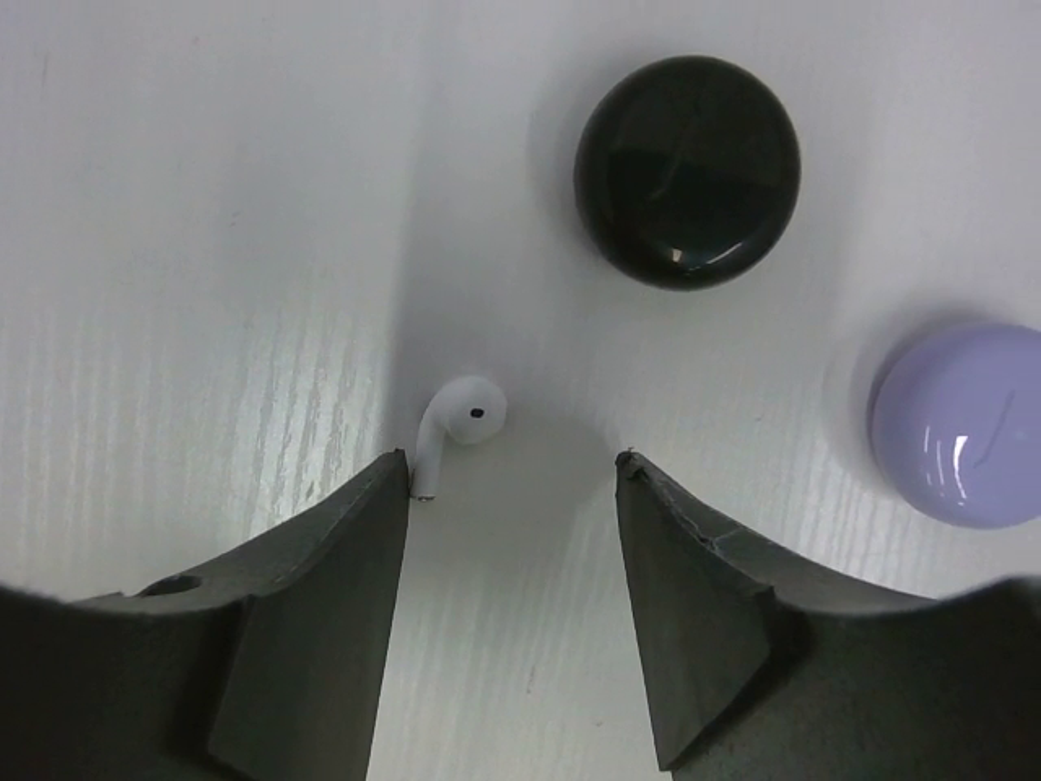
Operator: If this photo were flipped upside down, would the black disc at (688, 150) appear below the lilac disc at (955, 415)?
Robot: yes
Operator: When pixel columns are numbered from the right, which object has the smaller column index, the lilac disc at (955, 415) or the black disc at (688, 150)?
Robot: the lilac disc
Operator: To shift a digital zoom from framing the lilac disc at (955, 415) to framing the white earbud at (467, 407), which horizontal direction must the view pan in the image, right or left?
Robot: left
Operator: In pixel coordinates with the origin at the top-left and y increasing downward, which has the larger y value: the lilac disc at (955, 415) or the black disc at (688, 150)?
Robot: the lilac disc
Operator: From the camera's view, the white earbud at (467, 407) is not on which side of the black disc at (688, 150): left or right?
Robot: right
